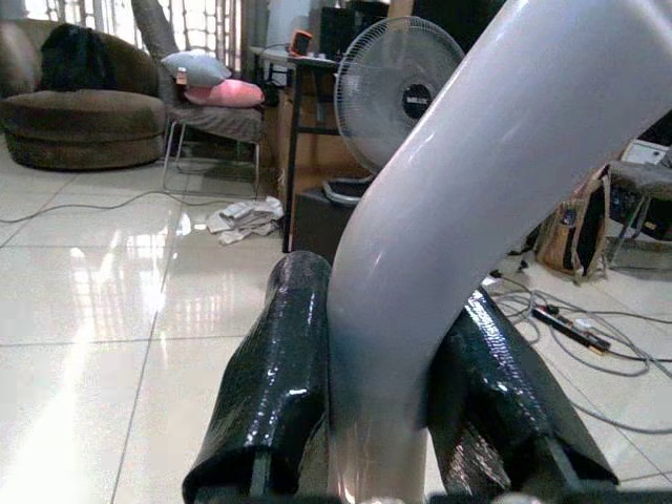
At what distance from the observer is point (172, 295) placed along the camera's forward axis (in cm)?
119.9

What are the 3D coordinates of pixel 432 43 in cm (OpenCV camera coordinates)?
(25.3, -54.1, 113.3)

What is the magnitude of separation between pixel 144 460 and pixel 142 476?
0.097 ft

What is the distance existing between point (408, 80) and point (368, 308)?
1.173 meters

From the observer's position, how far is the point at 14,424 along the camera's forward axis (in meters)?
0.789

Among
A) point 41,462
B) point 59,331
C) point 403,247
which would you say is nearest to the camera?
point 403,247

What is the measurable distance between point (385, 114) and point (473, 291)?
1.146m

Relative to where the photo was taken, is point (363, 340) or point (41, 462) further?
point (41, 462)

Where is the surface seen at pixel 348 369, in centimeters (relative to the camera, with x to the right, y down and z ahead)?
(0.2, 2.0, 7.0)

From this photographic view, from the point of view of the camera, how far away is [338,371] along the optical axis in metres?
0.072

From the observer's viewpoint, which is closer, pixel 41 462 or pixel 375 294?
pixel 375 294

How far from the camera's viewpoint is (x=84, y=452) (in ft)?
2.481

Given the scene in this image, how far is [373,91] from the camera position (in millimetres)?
1120

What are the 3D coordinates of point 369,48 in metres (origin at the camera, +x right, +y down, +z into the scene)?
(0.081, -0.507, 1.089)

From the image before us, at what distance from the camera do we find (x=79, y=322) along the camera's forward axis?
1.048 meters

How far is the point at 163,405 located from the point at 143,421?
47 millimetres

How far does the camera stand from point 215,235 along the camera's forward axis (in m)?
1.572

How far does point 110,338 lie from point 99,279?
28.4 cm

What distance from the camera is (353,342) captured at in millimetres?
67

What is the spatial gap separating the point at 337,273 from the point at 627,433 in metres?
1.177

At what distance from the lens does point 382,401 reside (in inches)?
2.78

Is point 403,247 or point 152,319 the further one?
point 152,319

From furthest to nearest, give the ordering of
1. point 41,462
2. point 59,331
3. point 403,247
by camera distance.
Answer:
point 59,331
point 41,462
point 403,247
